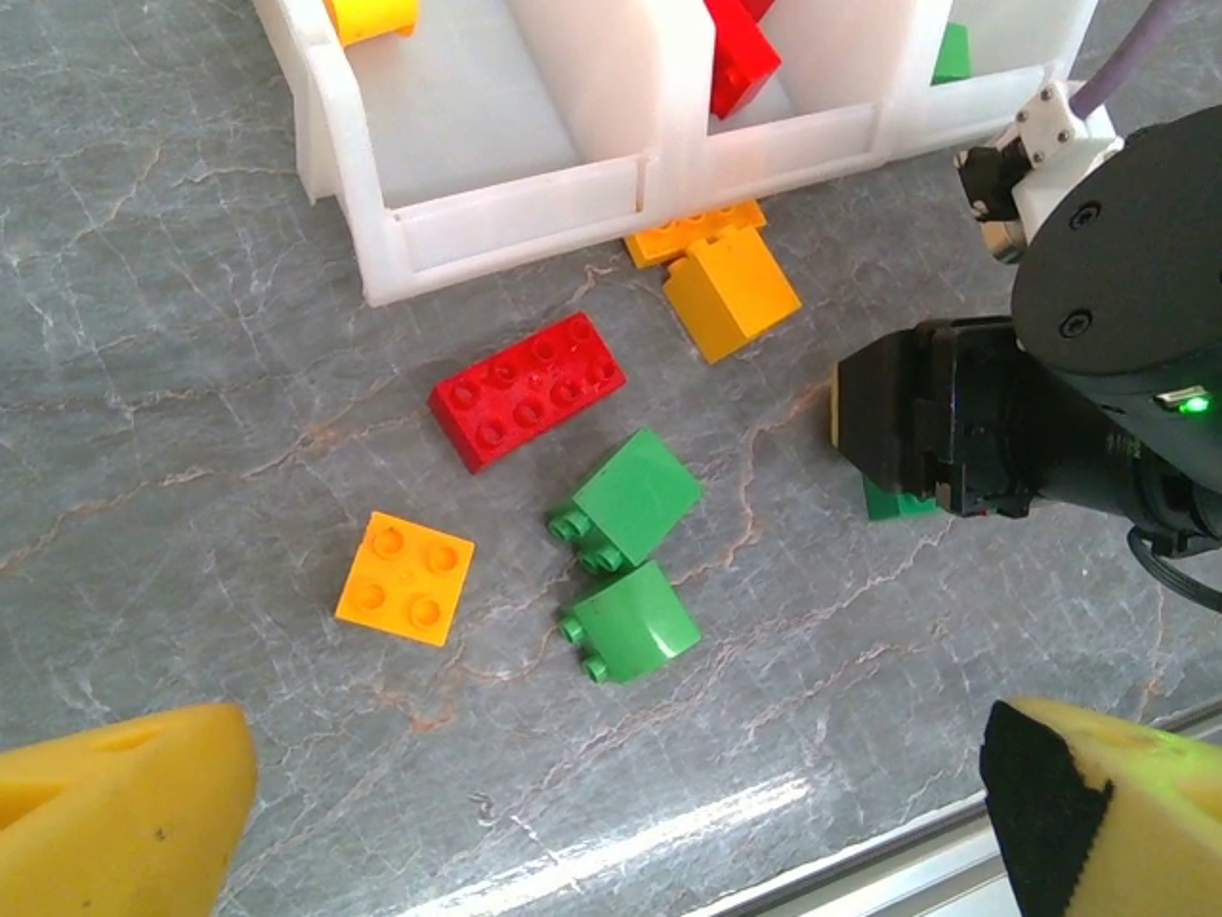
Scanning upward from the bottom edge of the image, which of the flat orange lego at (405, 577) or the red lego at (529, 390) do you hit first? The flat orange lego.
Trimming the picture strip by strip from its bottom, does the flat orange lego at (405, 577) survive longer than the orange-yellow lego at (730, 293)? No.
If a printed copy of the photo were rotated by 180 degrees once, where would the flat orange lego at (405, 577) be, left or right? Right.
